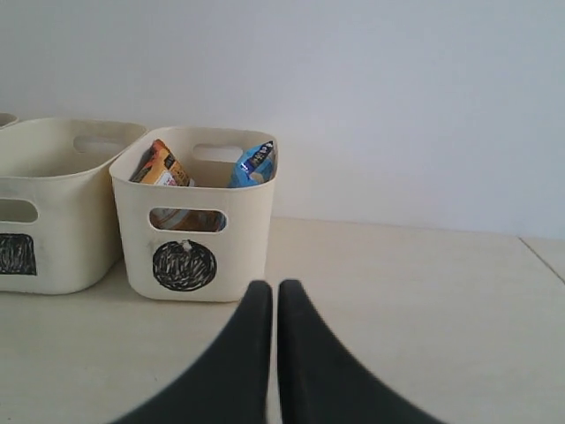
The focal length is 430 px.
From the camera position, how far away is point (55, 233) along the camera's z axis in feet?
1.482

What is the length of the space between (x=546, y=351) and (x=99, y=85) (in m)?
0.655

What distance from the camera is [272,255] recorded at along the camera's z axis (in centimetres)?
59.3

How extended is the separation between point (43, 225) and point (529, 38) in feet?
2.075

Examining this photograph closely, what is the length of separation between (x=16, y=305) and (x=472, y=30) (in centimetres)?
64.3

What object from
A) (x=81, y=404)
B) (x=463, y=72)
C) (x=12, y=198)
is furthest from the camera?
(x=463, y=72)

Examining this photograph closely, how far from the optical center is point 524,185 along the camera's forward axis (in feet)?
2.181

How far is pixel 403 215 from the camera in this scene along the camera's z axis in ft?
2.290

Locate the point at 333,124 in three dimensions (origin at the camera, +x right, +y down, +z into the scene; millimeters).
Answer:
(78, -102, 646)

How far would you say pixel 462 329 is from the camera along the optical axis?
0.470m

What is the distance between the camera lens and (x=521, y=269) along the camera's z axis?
1.958 feet

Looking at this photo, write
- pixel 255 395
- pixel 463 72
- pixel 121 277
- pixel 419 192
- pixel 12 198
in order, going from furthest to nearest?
pixel 419 192, pixel 463 72, pixel 121 277, pixel 12 198, pixel 255 395

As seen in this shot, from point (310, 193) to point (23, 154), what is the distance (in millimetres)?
416

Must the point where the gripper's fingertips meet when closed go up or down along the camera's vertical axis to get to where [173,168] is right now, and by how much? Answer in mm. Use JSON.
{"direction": "up", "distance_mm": 65}

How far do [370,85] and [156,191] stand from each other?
35.1cm

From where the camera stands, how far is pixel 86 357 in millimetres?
404

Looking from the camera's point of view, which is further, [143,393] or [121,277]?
[121,277]

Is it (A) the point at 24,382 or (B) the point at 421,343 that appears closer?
(A) the point at 24,382

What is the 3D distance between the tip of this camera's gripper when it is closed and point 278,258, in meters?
0.472

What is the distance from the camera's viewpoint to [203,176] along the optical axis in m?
0.670

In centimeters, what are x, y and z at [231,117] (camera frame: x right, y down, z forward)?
(-7.3, -11.5, 65.1)

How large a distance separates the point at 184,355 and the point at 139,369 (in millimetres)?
41

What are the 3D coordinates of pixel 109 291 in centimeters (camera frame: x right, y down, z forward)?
(-19.5, 11.2, 49.9)

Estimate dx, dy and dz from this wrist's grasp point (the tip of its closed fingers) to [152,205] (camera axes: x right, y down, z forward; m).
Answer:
(-0.126, -0.020, 0.309)

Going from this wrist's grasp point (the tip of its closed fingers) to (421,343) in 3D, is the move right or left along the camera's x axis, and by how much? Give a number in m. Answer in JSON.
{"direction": "right", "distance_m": 0.143}

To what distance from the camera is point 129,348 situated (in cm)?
41.7

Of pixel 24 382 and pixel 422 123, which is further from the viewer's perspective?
pixel 422 123
